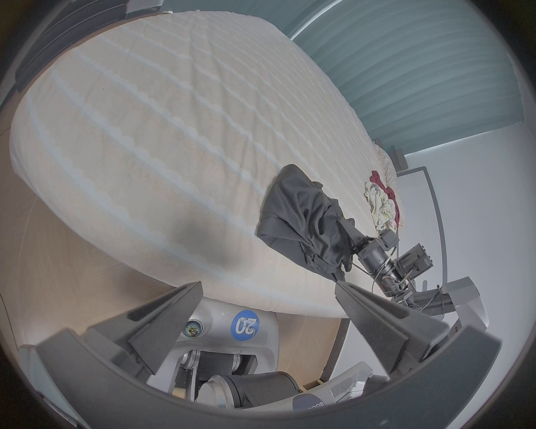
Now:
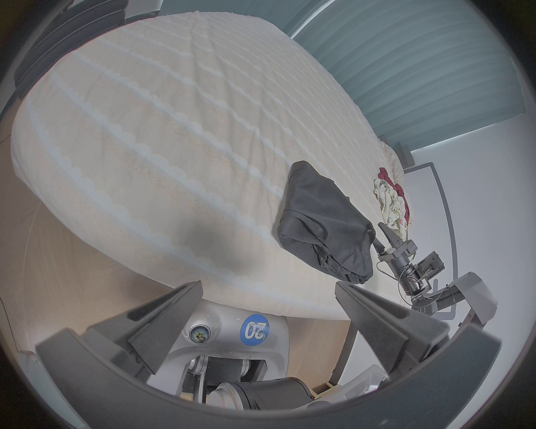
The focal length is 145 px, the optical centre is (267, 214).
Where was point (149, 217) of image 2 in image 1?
[147, 216]
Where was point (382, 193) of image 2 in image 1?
[372, 196]
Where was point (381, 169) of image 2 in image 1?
[373, 172]
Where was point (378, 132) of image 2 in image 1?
[373, 135]
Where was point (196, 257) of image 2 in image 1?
[190, 254]
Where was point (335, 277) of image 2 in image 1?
[322, 275]
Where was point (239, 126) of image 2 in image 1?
[233, 130]
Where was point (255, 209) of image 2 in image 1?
[245, 210]
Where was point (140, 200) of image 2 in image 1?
[139, 201]
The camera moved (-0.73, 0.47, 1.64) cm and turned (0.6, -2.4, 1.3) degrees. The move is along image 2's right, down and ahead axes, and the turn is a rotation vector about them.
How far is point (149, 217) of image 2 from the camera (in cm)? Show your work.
Match in image 1: (147, 216)
Lens distortion: too large to triangulate
Estimated depth ≈ 13.6 cm
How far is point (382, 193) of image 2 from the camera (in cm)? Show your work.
Match in image 1: (372, 196)
Lens distortion: too large to triangulate
Estimated depth ≈ 57.4 cm
